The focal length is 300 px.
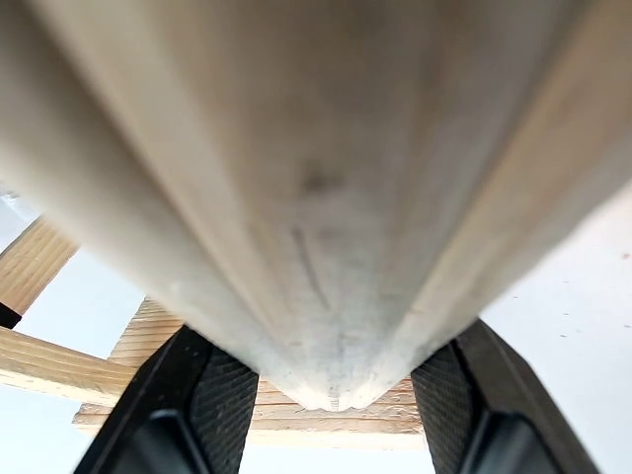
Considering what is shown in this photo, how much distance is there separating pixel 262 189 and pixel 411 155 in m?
0.02

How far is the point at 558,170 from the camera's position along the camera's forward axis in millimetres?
41

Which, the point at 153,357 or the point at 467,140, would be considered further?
the point at 153,357

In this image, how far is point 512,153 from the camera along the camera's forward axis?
0.04 metres

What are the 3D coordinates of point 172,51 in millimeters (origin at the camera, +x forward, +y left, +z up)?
(31, 16, 21)

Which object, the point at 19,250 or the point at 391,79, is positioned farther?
the point at 19,250

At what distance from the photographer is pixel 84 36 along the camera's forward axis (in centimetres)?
3.1

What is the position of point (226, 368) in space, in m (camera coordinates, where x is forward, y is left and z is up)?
(0.066, 0.021, -0.025)

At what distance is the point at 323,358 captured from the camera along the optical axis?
6.7 cm

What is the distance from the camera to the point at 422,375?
3.04 inches

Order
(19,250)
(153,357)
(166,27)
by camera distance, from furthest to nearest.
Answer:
(19,250), (153,357), (166,27)

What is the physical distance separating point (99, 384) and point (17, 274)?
0.270ft

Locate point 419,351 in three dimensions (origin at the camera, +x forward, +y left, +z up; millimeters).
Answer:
(68, -22, -22)

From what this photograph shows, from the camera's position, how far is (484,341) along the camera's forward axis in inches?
2.47

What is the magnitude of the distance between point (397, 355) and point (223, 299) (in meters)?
0.04

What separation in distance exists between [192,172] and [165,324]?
0.17m

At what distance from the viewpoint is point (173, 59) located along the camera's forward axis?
1.24 inches

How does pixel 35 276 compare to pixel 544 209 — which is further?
pixel 35 276

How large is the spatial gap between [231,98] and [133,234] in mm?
26

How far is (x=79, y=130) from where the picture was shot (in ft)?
0.12

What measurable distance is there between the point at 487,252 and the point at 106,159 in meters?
0.06

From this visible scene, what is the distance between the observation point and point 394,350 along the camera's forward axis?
0.07 metres

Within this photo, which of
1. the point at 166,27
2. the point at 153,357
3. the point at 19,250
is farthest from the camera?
the point at 19,250
